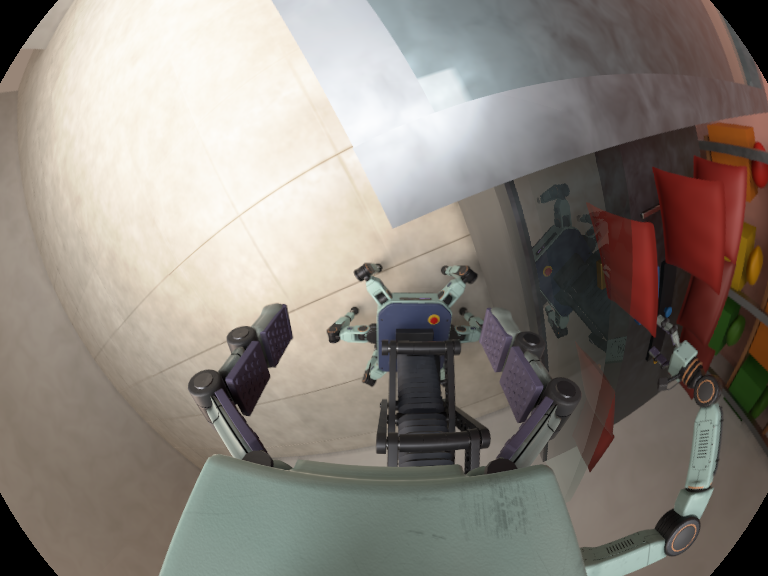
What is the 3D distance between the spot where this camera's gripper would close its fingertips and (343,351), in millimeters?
1443

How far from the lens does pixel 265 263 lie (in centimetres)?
128.8

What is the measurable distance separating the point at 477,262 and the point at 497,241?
491mm

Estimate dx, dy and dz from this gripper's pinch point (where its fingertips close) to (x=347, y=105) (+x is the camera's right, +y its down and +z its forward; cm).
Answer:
(-2.6, -14.1, 0.6)

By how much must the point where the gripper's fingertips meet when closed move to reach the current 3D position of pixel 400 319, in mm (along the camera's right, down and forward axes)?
(66, 110, 925)

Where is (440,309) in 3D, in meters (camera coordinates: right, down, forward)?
(0.228, 0.087, 1.039)

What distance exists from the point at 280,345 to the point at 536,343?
0.401 ft

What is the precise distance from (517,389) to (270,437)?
2.614 meters

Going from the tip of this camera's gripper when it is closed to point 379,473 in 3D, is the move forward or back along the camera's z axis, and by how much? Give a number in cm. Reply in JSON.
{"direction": "back", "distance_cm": 9.2}

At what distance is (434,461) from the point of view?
552 mm

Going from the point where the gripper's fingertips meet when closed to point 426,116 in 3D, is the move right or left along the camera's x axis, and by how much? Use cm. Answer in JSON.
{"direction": "right", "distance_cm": 2.6}

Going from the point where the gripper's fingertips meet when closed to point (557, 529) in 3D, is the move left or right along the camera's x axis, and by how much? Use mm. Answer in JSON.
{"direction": "right", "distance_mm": 31}

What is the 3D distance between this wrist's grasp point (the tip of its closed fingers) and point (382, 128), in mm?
125

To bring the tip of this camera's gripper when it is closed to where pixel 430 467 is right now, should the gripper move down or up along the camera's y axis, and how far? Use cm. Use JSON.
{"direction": "down", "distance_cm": 2.0}

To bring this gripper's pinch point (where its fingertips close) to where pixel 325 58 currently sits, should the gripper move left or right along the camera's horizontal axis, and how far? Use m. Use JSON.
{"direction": "left", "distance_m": 0.041}

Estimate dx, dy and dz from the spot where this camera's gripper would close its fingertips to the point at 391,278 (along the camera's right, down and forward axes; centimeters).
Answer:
(3.6, -6.6, 116.8)

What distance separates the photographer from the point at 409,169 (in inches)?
6.09

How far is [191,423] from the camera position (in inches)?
83.28

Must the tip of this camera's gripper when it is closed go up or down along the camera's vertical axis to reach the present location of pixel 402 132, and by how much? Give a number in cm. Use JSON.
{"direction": "up", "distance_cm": 11.6}

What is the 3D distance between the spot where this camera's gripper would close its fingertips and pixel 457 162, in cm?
11.1
